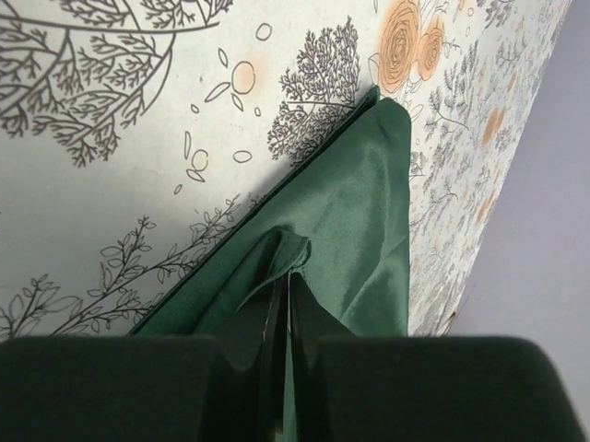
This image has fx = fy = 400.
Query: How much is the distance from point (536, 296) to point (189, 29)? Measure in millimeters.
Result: 783
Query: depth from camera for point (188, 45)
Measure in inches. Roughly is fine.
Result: 4
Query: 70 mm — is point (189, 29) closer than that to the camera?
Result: no
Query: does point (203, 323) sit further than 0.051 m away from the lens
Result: yes
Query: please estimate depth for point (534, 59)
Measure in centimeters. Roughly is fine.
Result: 46
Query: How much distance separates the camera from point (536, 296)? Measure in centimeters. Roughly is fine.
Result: 70
